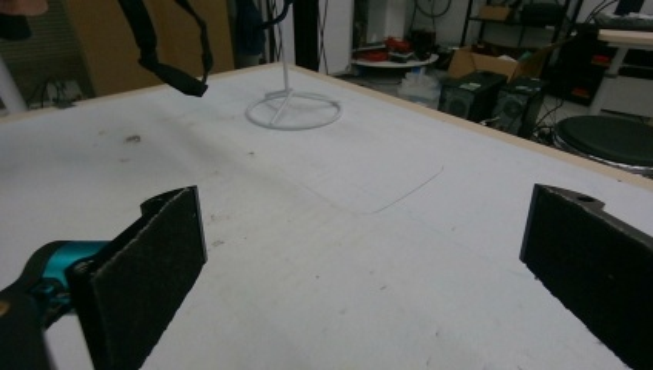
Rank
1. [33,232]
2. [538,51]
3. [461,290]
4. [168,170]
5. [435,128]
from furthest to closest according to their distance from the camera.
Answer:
[538,51], [435,128], [168,170], [33,232], [461,290]

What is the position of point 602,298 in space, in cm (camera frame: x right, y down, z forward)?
(5.5, 2.3, 6.7)

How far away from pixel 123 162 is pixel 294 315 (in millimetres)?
277

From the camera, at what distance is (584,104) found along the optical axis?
2318 millimetres

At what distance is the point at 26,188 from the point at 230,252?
0.772 feet

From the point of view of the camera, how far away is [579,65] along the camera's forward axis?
7.413 feet

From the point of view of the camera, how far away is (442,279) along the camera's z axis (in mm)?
229

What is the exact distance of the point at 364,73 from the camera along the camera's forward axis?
2984mm

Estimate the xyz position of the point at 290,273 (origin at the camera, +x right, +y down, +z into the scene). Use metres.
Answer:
(-0.025, 0.062, 0.232)

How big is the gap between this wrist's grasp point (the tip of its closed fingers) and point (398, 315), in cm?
12.4

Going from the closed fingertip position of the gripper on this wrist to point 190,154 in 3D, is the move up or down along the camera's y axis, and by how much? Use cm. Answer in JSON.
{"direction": "up", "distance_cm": 4.0}

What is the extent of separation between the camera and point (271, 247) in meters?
0.26

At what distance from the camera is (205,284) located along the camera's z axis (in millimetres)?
224

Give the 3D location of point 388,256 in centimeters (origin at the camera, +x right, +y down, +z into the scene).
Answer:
(4.6, 5.3, 24.7)

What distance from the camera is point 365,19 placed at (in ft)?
9.67

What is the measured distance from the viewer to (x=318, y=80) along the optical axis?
0.62 m

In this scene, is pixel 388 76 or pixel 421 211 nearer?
pixel 421 211

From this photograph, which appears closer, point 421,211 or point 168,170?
point 421,211

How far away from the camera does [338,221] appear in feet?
0.92

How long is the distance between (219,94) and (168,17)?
169.2 cm

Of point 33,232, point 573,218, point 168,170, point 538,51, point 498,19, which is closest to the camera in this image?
point 573,218

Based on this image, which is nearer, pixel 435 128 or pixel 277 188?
pixel 277 188

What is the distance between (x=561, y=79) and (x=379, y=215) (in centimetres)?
274.3

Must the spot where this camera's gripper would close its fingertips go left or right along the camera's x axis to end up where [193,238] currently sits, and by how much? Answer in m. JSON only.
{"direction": "left", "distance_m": 0.039}

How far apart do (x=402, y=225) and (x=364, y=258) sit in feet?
0.17

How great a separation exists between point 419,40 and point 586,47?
130.5cm

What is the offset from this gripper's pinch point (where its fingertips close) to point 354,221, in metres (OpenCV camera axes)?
(0.015, 0.024, 0.168)
